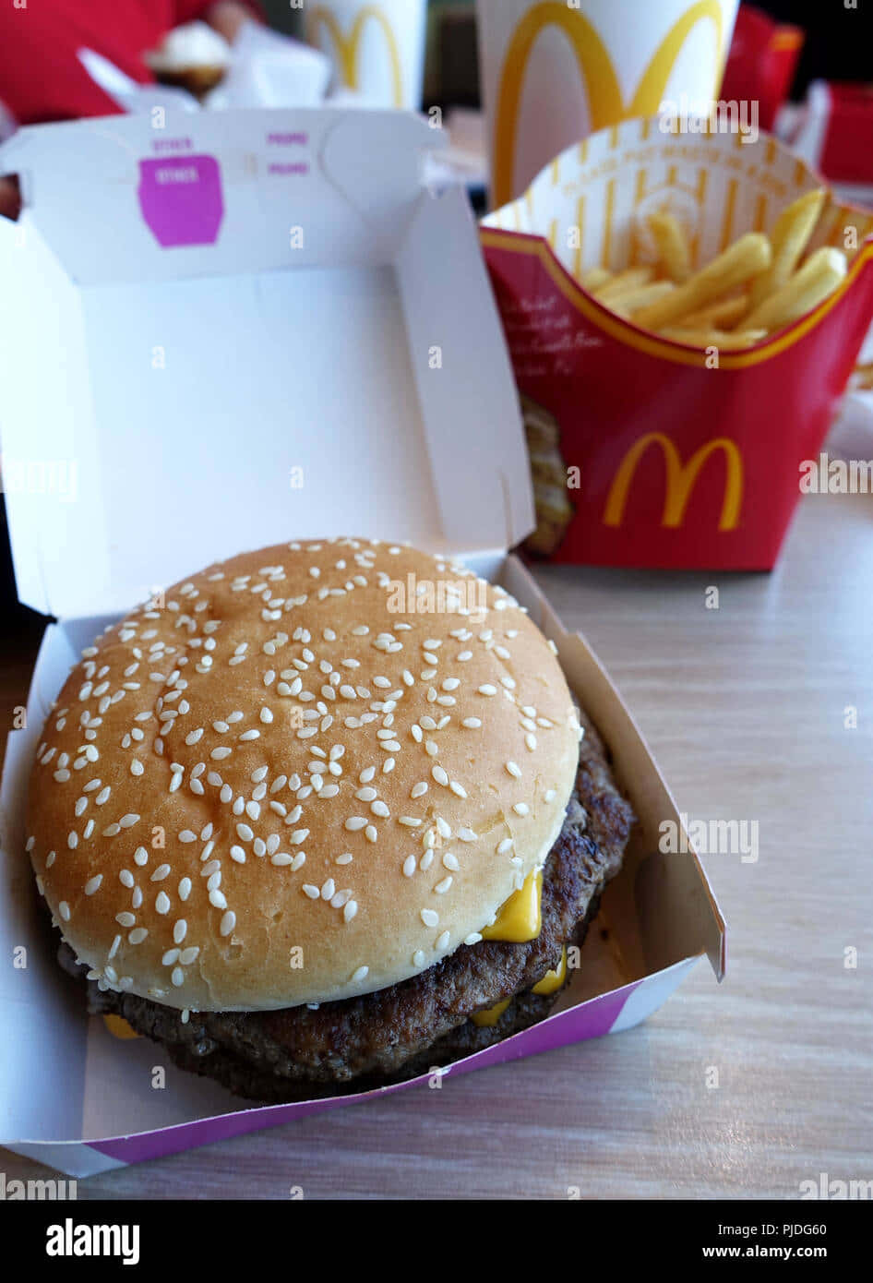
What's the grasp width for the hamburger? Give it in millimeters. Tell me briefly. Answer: Probably around 108 millimeters.
